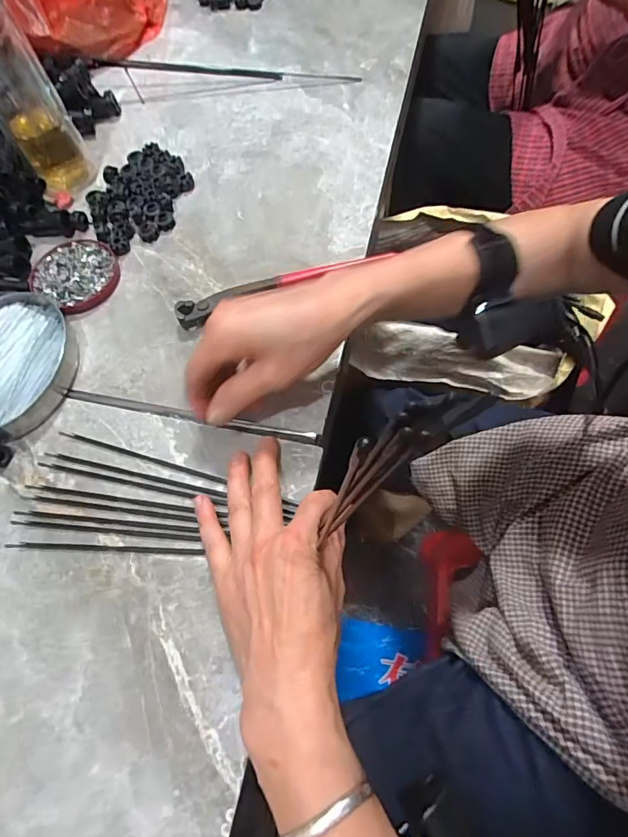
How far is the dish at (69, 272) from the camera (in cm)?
45.3
